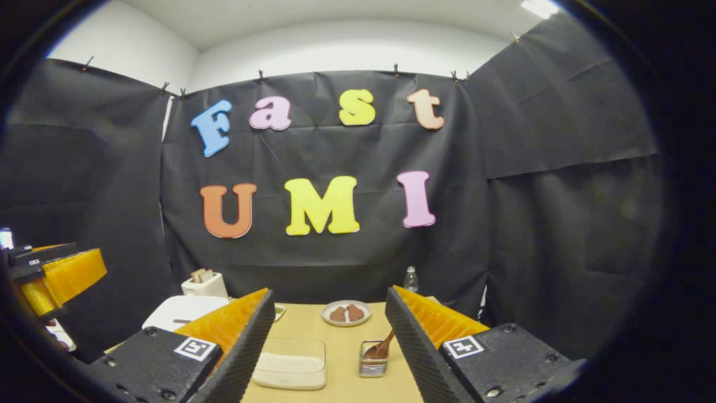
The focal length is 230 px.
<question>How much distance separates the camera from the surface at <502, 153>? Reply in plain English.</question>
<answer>Measured from the camera, the surface at <502, 153> is 1023 millimeters away.</answer>
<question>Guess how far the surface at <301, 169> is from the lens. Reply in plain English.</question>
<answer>The range from the camera to the surface at <301, 169> is 1123 millimeters.</answer>
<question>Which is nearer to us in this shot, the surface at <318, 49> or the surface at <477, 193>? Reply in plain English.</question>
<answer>Comparing the surface at <318, 49> and the surface at <477, 193>, the smaller distance from the camera belongs to the surface at <477, 193>.</answer>
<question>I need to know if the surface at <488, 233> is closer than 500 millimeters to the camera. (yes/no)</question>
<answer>no</answer>
